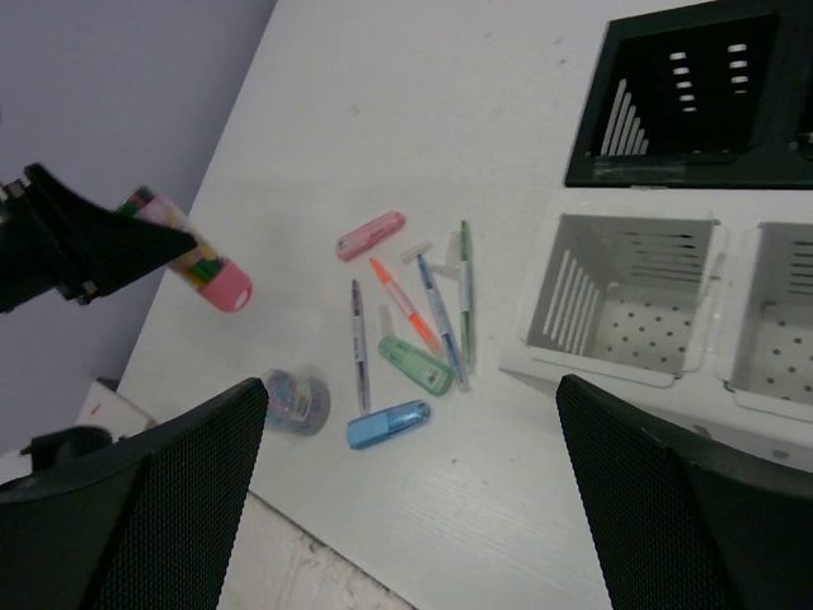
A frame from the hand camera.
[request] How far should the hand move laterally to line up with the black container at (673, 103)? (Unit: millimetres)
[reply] 166mm right
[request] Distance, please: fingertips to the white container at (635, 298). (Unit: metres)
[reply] 0.240m
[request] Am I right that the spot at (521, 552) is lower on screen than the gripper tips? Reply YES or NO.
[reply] YES
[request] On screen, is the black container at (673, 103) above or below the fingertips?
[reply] above
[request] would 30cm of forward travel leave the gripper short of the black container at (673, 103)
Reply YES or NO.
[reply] NO
